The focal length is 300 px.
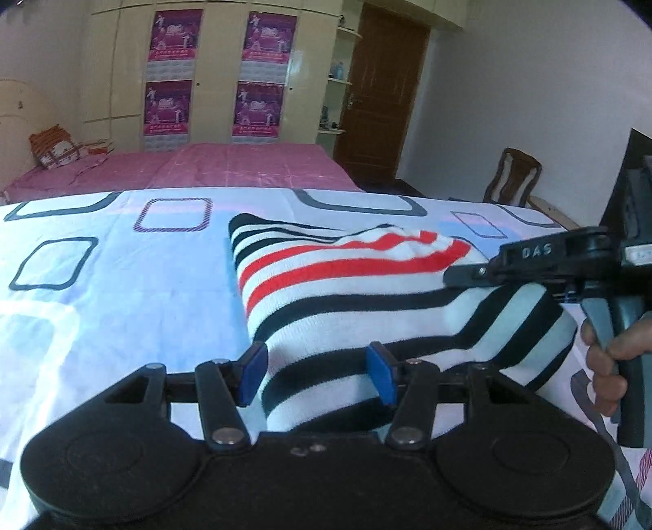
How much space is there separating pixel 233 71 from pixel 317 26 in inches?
30.26

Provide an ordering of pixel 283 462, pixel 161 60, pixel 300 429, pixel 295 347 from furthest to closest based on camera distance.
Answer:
1. pixel 161 60
2. pixel 295 347
3. pixel 300 429
4. pixel 283 462

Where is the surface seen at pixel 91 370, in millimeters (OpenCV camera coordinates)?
(-168, 70, 169)

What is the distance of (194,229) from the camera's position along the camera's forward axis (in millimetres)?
360

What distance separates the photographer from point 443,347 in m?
0.171

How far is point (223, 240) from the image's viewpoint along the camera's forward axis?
1.128 ft

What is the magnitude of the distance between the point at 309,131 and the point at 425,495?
2.663 meters

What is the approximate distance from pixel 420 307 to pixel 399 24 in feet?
11.265

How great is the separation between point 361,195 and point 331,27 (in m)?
2.242

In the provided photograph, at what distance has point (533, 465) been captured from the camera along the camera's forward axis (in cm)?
4.2

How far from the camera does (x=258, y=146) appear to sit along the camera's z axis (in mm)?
1721

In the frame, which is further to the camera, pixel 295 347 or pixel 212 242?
pixel 212 242

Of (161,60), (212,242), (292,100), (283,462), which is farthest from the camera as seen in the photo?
(292,100)

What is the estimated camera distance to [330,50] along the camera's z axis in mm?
1973

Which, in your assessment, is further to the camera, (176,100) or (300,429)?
(176,100)

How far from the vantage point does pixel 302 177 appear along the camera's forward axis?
1316 millimetres

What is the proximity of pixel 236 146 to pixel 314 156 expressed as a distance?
48.5 cm

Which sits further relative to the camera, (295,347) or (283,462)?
(295,347)

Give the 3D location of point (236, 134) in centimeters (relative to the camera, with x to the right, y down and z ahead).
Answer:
(-66.4, -113.9, 218.7)

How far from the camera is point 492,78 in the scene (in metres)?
1.889

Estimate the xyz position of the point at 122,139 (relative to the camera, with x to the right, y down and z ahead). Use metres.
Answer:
(-1.562, -1.090, 1.863)

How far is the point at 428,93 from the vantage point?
2.747 meters

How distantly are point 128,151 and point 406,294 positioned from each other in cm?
256.6
